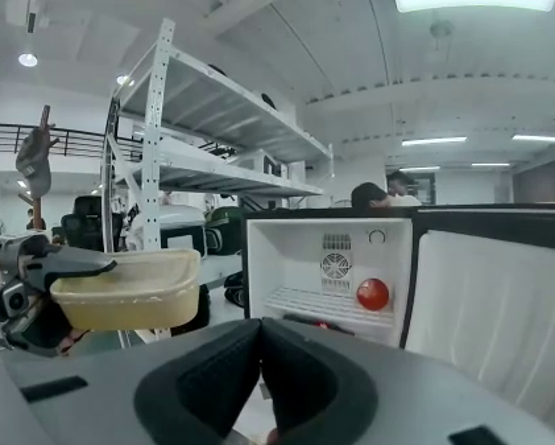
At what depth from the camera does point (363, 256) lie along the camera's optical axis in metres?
0.573

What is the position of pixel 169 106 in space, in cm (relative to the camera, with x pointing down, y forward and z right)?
(-64.2, 90.8, -58.5)

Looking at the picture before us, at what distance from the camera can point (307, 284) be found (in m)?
0.655

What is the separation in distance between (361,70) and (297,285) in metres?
2.590

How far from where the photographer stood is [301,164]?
2553mm

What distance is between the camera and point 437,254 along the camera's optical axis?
0.244m

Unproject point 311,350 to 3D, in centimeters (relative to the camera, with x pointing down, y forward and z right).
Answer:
(5.2, 7.3, 1.5)

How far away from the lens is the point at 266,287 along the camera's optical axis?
58.3 centimetres

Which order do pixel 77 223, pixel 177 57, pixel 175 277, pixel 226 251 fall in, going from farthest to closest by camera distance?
pixel 77 223 → pixel 226 251 → pixel 177 57 → pixel 175 277

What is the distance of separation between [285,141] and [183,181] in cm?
96.8

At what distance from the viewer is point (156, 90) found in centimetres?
50.6

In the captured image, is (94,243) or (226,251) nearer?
(226,251)

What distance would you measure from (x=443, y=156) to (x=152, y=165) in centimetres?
588.8

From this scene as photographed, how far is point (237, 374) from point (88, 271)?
19.6 cm

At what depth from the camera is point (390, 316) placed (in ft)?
1.398

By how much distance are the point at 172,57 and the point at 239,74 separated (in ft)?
5.441

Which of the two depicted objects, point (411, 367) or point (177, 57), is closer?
point (411, 367)

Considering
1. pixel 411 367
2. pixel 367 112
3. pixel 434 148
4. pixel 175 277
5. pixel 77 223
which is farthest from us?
pixel 434 148

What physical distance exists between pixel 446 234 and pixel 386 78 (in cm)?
285.2

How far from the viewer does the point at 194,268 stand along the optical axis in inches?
8.00

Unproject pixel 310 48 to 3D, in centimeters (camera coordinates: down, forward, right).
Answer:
(-177.0, 163.9, 36.4)

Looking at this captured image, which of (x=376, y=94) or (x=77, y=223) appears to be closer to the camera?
(x=77, y=223)

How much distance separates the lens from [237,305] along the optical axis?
3.872 feet
